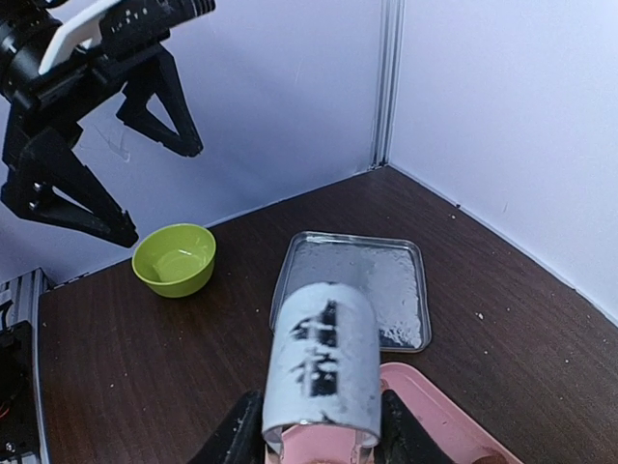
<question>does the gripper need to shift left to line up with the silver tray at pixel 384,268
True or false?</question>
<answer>false</answer>
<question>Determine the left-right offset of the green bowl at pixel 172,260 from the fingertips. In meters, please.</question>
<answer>0.199 meters to the left</answer>
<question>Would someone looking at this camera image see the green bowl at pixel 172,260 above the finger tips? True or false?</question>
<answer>true</answer>
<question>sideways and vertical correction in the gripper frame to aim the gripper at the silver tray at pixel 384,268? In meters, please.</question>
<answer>0.094 meters to the right and 0.136 meters down</answer>
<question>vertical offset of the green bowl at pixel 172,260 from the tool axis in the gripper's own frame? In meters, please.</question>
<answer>0.123 meters down</answer>
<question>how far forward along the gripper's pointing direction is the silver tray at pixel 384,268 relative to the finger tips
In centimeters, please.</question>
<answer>31.8 centimeters</answer>
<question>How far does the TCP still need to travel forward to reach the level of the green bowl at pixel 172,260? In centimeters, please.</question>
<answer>31.0 centimeters</answer>
